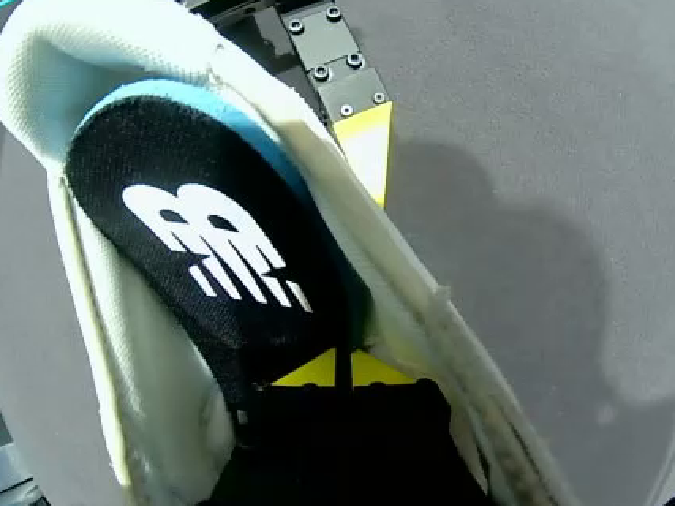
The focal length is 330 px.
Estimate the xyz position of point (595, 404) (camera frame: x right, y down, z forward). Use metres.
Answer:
(0.136, 0.084, 0.126)

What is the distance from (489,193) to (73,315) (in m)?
0.245

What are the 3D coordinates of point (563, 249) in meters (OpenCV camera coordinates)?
(0.107, 0.000, 0.133)

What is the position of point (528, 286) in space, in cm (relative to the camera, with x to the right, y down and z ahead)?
(8.7, 1.7, 13.5)

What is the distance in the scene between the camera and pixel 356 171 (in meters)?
0.101

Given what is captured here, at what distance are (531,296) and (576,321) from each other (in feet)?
0.100

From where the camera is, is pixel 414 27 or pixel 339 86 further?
pixel 414 27

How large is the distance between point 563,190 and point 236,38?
0.195 metres

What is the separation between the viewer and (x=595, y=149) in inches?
5.23

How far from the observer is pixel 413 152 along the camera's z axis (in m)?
0.144

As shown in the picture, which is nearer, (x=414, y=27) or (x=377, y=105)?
(x=377, y=105)

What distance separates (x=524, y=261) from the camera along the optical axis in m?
0.136

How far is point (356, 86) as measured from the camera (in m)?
0.096

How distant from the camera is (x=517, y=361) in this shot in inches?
5.25

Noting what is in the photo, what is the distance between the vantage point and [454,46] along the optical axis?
144 mm

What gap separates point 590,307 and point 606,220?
1.78 inches

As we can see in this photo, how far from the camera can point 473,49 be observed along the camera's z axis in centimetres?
14.3

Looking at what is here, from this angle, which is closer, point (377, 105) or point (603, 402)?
point (377, 105)

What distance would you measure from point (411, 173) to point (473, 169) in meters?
0.029

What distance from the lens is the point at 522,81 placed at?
5.48 inches

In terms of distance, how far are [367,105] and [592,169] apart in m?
0.128
